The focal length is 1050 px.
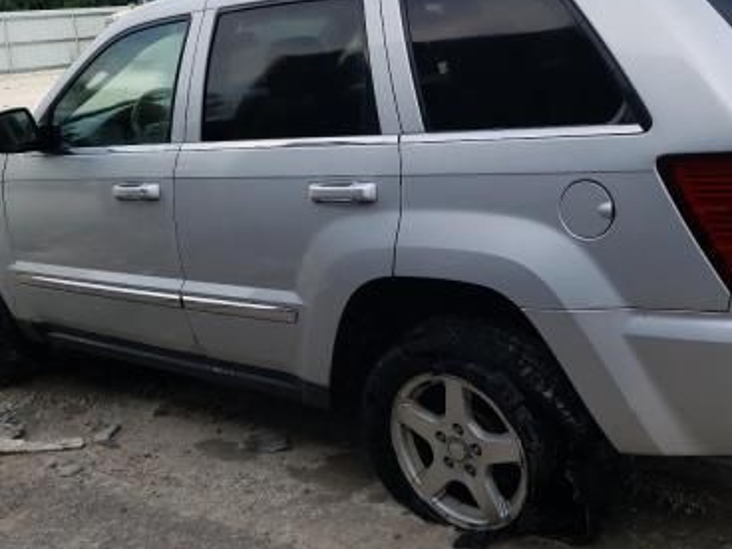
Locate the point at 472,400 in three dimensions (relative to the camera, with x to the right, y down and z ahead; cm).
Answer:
(33, 39, 326)

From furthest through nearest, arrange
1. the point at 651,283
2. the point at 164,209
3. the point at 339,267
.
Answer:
the point at 164,209 > the point at 339,267 > the point at 651,283

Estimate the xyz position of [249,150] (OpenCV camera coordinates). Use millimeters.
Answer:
(-405, -435, 3666)

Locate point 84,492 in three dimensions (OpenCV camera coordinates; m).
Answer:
(-1.08, 0.84, 4.12)

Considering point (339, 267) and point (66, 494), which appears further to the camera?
point (66, 494)

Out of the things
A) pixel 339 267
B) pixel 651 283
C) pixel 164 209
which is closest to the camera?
pixel 651 283

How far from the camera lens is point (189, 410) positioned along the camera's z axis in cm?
486

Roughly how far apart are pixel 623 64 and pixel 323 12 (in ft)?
3.92

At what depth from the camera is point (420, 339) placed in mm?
3258

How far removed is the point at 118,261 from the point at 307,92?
122 centimetres

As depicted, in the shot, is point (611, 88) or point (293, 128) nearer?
point (611, 88)

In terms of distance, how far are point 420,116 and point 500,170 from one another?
370 mm

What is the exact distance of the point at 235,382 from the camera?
4025mm

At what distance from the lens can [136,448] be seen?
4.50m

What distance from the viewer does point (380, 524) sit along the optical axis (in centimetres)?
360

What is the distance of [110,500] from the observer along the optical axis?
4027mm

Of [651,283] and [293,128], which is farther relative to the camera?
[293,128]

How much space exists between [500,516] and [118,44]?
97.7 inches

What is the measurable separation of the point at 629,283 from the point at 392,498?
138cm

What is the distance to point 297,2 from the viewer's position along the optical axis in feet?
11.9

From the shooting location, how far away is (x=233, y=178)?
370cm

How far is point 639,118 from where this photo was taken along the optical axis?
2.69 m

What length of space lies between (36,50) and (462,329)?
3386 cm
